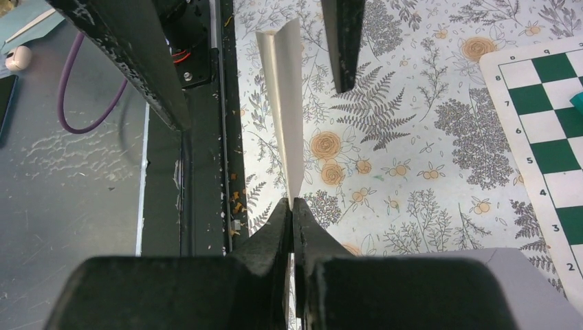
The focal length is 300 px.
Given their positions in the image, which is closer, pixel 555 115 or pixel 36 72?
pixel 555 115

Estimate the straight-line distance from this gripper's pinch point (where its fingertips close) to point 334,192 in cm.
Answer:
22.1

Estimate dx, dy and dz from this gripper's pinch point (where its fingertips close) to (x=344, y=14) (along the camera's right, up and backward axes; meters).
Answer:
(0.016, 0.067, 0.056)

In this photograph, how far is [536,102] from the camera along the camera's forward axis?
1.131 ft

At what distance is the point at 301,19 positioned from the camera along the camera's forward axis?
0.477m

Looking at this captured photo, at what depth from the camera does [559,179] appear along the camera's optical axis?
31.0 cm

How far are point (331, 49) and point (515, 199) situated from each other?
12.26 inches

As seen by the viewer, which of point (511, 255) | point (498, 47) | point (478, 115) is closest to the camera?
point (511, 255)

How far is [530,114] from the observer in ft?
1.120

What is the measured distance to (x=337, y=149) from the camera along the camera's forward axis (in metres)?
0.383

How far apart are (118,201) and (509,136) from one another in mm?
519

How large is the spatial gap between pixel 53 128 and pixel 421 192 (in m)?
0.609

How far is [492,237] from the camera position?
0.307 meters

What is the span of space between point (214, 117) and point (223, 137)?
0.039 meters

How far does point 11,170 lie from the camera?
50.7cm

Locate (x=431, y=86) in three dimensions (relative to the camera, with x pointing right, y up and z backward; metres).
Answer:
(0.178, 0.106, -0.384)

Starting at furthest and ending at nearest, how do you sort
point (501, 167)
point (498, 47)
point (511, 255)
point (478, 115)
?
point (498, 47), point (478, 115), point (501, 167), point (511, 255)

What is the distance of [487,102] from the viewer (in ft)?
1.178

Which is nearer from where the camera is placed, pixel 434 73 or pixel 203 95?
pixel 434 73

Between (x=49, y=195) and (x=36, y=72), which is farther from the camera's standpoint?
(x=36, y=72)

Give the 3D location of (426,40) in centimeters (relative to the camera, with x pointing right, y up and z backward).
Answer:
(18.4, 17.7, -41.0)

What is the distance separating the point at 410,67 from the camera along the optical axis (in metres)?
0.401

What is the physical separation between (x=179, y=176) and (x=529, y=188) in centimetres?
42.7

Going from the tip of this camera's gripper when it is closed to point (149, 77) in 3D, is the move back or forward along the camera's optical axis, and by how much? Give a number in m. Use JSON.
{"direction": "back", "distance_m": 0.048}

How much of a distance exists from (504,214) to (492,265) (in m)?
0.057

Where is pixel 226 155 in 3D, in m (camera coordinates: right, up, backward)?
(-0.098, 0.019, -0.430)

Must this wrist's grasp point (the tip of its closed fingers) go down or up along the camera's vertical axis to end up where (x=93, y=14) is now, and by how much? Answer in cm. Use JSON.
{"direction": "up", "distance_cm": 6.2}
